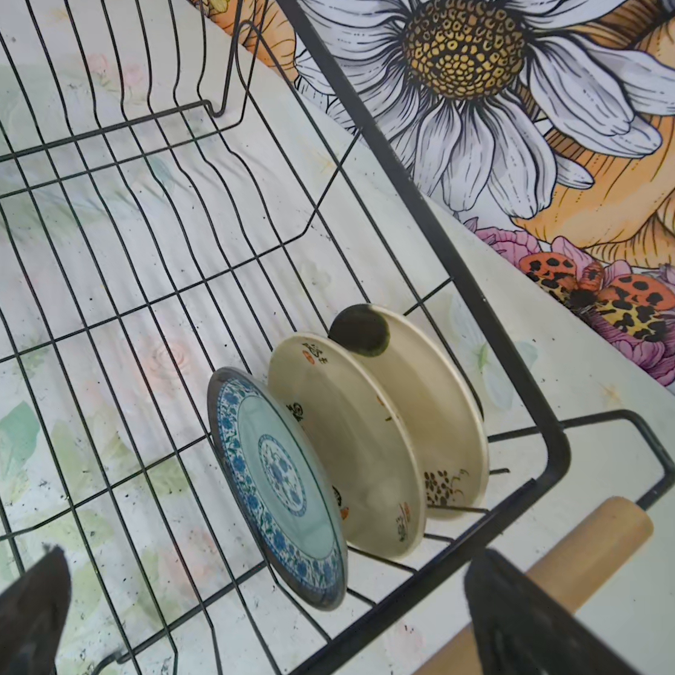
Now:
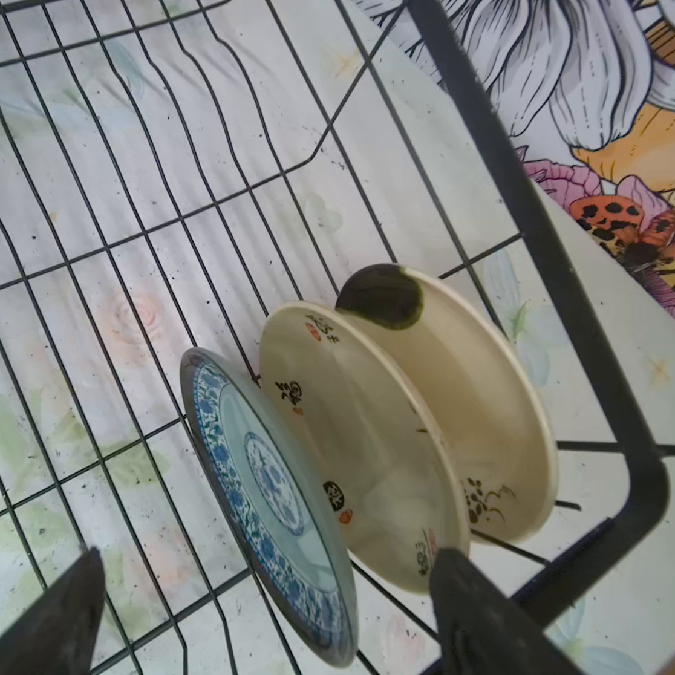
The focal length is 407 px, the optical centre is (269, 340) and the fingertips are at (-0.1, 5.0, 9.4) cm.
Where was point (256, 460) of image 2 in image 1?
[267, 459]
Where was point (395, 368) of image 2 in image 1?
[366, 370]
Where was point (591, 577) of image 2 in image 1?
[515, 517]
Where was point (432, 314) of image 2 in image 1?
[397, 340]
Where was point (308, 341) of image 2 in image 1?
[304, 365]
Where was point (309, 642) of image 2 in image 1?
[314, 602]
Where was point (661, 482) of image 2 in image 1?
[564, 447]
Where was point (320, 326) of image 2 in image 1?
[313, 351]
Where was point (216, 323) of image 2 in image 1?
[232, 361]
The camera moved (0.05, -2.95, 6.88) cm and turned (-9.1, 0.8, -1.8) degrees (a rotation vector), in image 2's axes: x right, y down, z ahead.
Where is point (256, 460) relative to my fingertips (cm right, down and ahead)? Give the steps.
In image 1: (267, 459)
Lens distortion: small
With the camera's turn undone = (267, 459) rotated by (9.1, -0.8, 1.8) degrees = (259, 391)
Disparity in y = 391 − 460 = -69 px
Pixels from centre = 391 − 340 = 51 px
Depth = (focal length × move down − pixels from centre × move ahead) / disparity = (407 × (-2.95) − 51 × 6.88) / (-69) = (-1200.65 − 350.88) / (-69) = -1551.53 / (-69) = 22.5 cm
Right of the camera ≈ -0.7 cm
Down from the camera ≈ 6.2 cm
From the fingertips = (right, down, depth) − fingertips = (-0.7, 6.2, 22.5) − (-0.1, 5.0, 9.4) = (-0.6, 1.2, 13.1) cm
Is that point where the fingertips would close? no
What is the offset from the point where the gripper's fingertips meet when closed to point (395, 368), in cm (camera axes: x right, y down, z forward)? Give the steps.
In image 1: (366, 370)
Lens distortion: small
With the camera's turn undone = (366, 370) rotated by (9.1, -0.8, 1.8) degrees = (360, 308)
Disparity in y = 308 − 368 = -60 px
Pixels from centre = 308 − 340 = -32 px
Depth = (focal length × move down − pixels from centre × move ahead) / disparity = (407 × (-2.95) − (-32) × 6.88) / (-60) = (-1200.65 − (-220.16)) / (-60) = -980.49 / (-60) = 16.3 cm
Right of the camera = (x − centre x) × depth / focal length = (395 − 269) × 16.3 / 407 = 5.0 cm
Down from the camera = (y − centre y) × depth / focal length = (368 − 340) × 16.3 / 407 = 1.1 cm
From the fingertips = (right, down, depth) − fingertips = (5.0, 1.1, 16.3) − (-0.1, 5.0, 9.4) = (5.1, -3.9, 6.9) cm
Is that point where the fingertips would close? no
